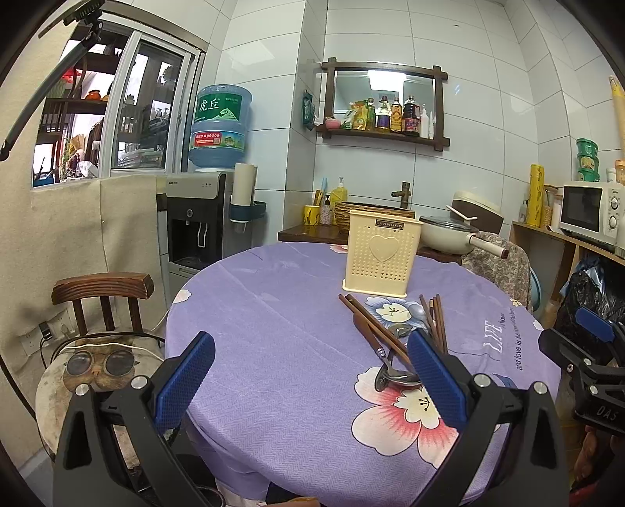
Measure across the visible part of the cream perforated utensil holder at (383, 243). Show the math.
Real size ≈ 13.1 cm
Edges: (347, 250), (414, 258)
Size in the image = √((414 - 347)² + (258 - 250)²) = 67 px
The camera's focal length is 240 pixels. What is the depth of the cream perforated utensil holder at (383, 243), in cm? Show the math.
Depth = focal length · real size / size in the image = 240 · 13.1 / 67 = 46.9 cm
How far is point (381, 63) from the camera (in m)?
1.028
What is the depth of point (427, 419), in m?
0.175
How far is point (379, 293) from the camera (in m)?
0.465
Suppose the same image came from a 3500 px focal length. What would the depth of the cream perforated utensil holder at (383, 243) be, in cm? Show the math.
Depth = focal length · real size / size in the image = 3500 · 13.1 / 67 = 684.3 cm
